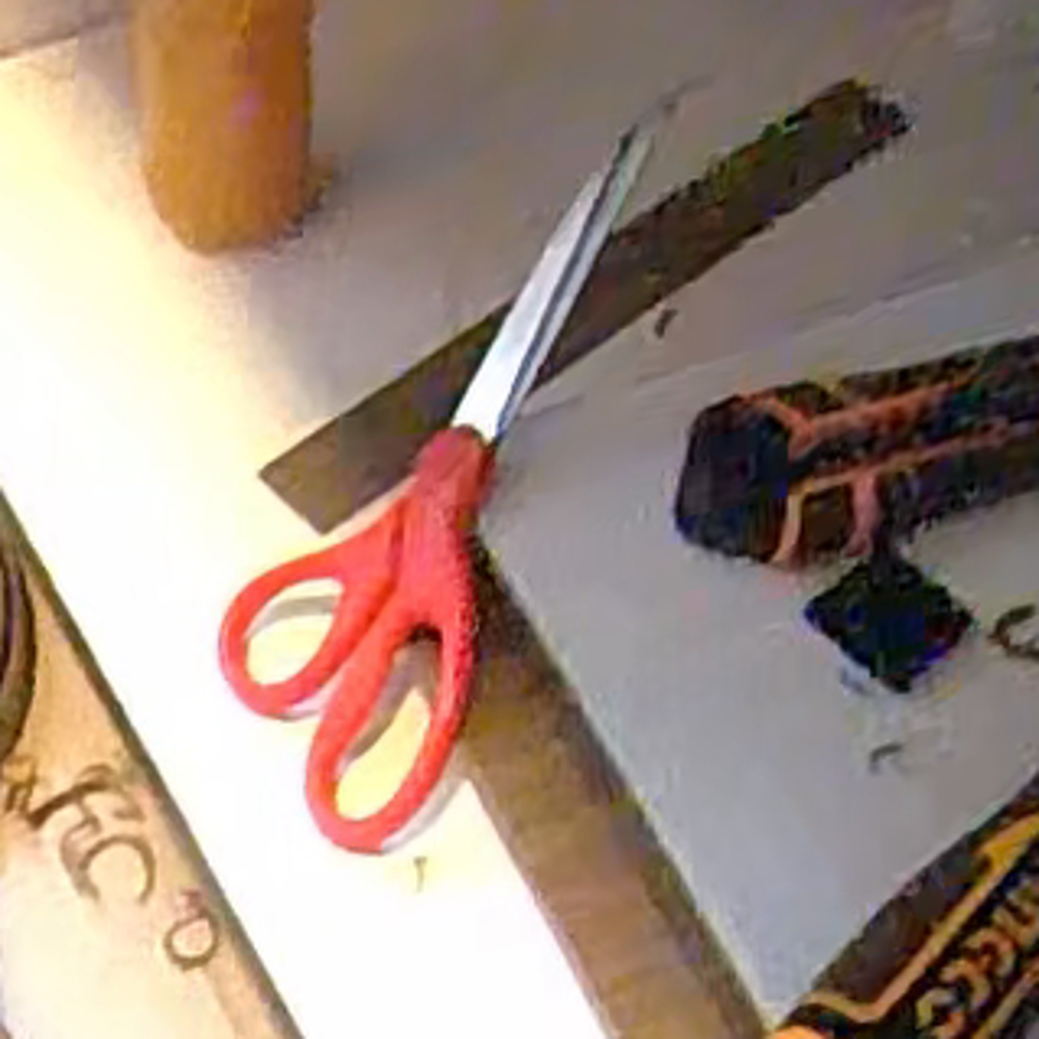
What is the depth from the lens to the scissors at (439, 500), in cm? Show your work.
Edges: (621, 136), (391, 843)
Real size parallel to the image plane ≈ 18.3 cm
Size in pixels = √((621 − 391)² + (843 − 136)²) = 743 px
Focal length ≈ 1960 px
Distance from the camera = focal length × real size / size in pixels = 1960 × 18.3 / 743 = 48.3 cm
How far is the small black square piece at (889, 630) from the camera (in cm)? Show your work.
Edges: (841, 573), (939, 664)
Real size parallel to the image plane ≈ 3.1 cm
Size in pixels = √((939 − 841)² + (664 − 573)²) = 134 px
Distance from the camera = focal length × real size / size in pixels = 1960 × 3.1 / 134 = 45.3 cm
